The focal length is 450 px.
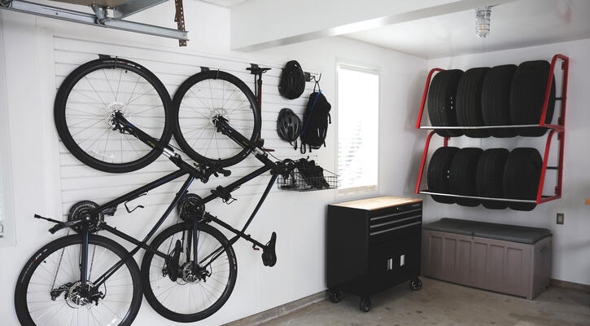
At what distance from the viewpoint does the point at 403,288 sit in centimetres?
479

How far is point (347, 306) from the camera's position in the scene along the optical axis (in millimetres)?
4238

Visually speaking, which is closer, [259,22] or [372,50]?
[259,22]

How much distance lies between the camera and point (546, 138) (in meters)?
4.89

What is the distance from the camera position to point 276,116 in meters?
3.87

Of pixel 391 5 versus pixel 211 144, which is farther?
pixel 211 144

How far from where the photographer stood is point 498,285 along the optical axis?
4617 mm

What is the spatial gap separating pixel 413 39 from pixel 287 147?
5.82ft

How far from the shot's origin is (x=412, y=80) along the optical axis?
540cm

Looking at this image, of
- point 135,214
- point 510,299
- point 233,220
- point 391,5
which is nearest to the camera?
point 391,5

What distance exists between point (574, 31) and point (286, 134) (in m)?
2.94

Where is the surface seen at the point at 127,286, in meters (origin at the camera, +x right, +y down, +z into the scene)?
(-1.12, 0.82, 3.00)

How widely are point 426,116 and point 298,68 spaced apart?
2.49 m

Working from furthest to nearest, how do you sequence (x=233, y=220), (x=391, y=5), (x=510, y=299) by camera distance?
1. (x=510, y=299)
2. (x=233, y=220)
3. (x=391, y=5)

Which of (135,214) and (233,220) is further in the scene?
(233,220)

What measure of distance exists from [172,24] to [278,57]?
3.29ft

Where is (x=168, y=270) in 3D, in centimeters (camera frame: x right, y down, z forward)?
(-85, 72, 303)

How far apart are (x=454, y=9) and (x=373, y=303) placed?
290 centimetres

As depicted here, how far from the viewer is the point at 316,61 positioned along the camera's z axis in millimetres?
4195

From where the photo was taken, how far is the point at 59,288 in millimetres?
2645

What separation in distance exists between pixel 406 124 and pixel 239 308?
2.96 metres

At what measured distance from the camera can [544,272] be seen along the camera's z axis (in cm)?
466

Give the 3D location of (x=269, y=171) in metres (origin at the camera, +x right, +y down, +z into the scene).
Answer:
(-0.21, 0.07, 3.74)
